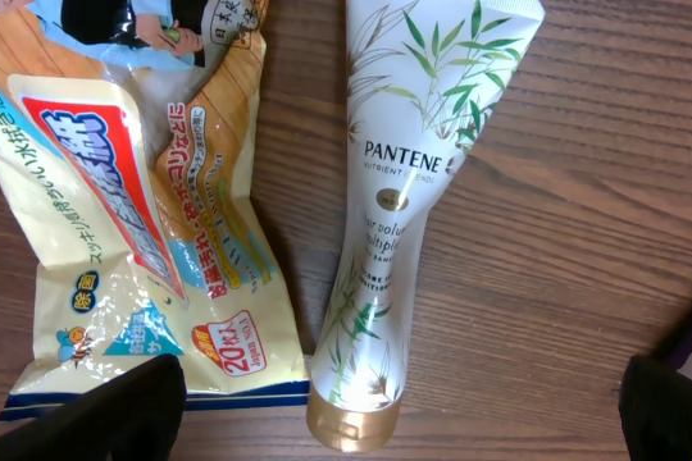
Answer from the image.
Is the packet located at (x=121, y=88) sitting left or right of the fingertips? left
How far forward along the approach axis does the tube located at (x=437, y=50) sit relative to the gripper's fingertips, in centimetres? 9.6
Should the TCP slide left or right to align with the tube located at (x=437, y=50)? right
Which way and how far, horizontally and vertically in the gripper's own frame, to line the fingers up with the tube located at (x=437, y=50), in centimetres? 1.6 to the right / 6.5 up
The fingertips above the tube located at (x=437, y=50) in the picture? No.
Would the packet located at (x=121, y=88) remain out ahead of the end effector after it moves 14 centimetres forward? No.
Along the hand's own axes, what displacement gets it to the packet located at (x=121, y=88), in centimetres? 8.8 to the left / 5.5 up / 6.9 forward
